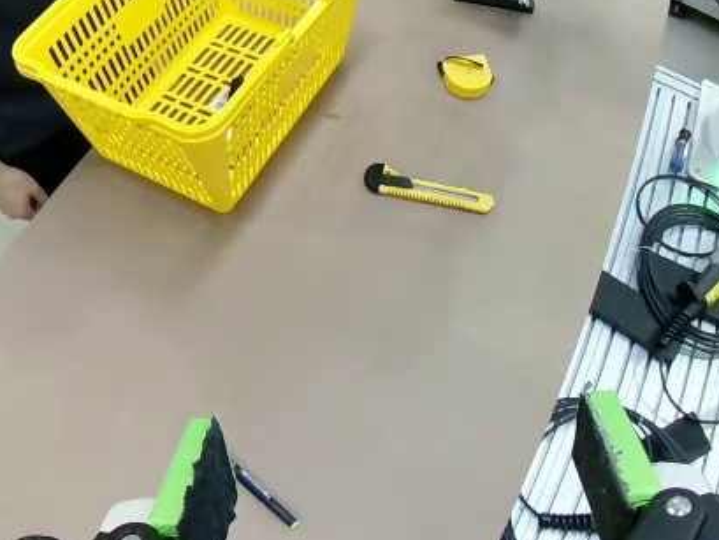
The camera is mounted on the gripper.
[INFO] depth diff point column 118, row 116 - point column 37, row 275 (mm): -123
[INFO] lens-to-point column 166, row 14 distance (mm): 709
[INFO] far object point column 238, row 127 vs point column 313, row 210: point column 313, row 210
